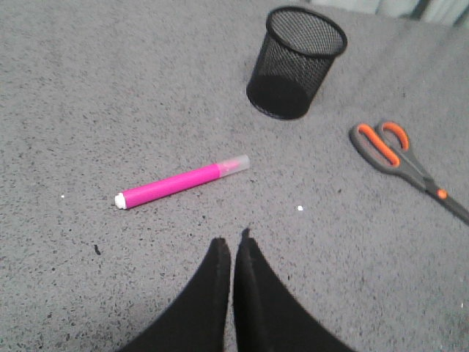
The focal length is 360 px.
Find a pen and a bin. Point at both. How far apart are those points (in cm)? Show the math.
Pen: at (182, 182), depth ≈ 32.5 cm
Bin: at (294, 61), depth ≈ 36.1 cm
Gap in the image plane ≈ 16.0 cm
Depth gap = 36.1 - 32.5 = 3.6 cm
Distance = √(gap in the image plane² + depth gap²) = √(16.0² + 3.6²) = 16.4 cm
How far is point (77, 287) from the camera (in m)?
0.264
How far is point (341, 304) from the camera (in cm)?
30.4
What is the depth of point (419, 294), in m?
0.328
